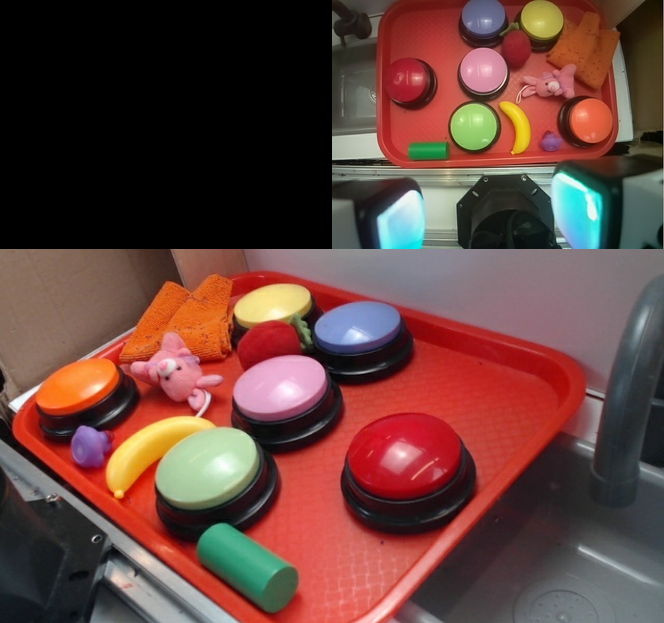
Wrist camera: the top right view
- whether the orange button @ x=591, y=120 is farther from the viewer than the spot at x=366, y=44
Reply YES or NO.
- NO.
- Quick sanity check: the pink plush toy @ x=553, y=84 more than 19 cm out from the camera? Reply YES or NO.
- YES.
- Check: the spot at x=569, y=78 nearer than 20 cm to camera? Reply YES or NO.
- NO.
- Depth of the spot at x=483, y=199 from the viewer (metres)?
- Approximately 0.260 m.
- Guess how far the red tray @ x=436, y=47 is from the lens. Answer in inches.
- Approximately 11.9 in.
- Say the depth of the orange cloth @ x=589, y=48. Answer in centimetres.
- Approximately 27.5 cm.
